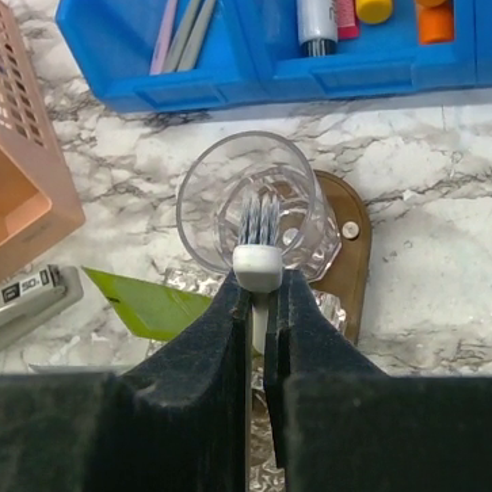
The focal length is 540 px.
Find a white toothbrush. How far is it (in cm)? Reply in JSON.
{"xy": [258, 251], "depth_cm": 11.6}
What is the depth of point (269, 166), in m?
0.33
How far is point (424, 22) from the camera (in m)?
0.39
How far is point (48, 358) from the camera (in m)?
0.45
